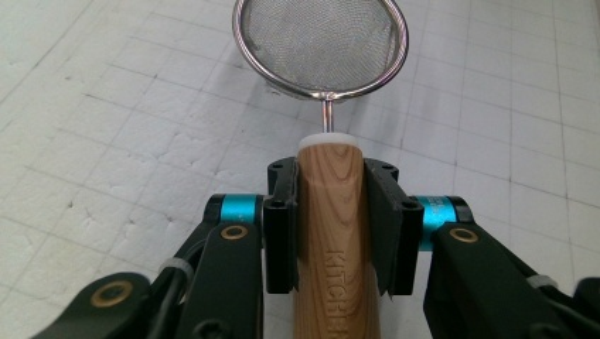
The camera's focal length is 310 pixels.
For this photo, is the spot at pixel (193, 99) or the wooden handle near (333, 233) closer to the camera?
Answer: wooden handle near (333, 233)
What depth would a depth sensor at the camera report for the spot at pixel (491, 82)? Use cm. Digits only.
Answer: 15.4
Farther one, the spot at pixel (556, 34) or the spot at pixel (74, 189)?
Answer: spot at pixel (556, 34)
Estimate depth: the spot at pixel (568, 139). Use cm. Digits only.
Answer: 14.1
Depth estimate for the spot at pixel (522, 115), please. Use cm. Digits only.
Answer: 14.6
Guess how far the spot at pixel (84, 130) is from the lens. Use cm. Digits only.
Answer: 13.1
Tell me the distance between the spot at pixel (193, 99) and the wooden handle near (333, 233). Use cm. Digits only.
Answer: 9.9
